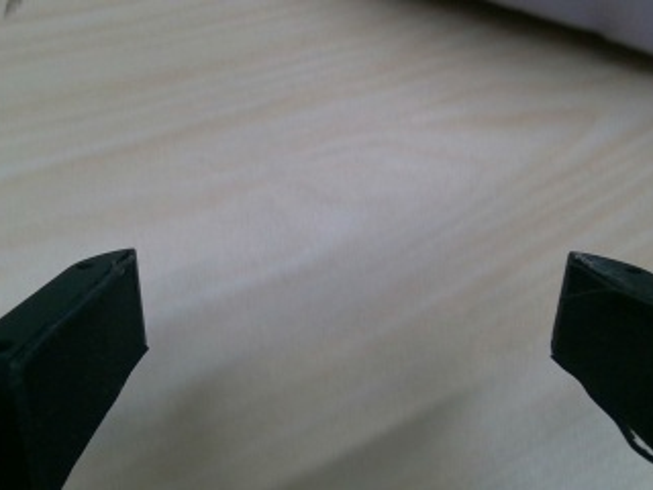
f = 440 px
1. Which is farther from the spot the photo was taken from, the spot at pixel <507, 19> or the spot at pixel <101, 43>? Answer in JSON.
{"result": "spot at pixel <507, 19>"}
2. In this picture, how far from the camera is the spot at pixel <249, 99>, in meters? No need to be exact. Answer in JSON.
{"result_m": 0.16}
3. How far into the scene is the spot at pixel <447, 452>, counting from the camera, in meters? No need to be exact. Answer in JSON.
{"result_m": 0.11}
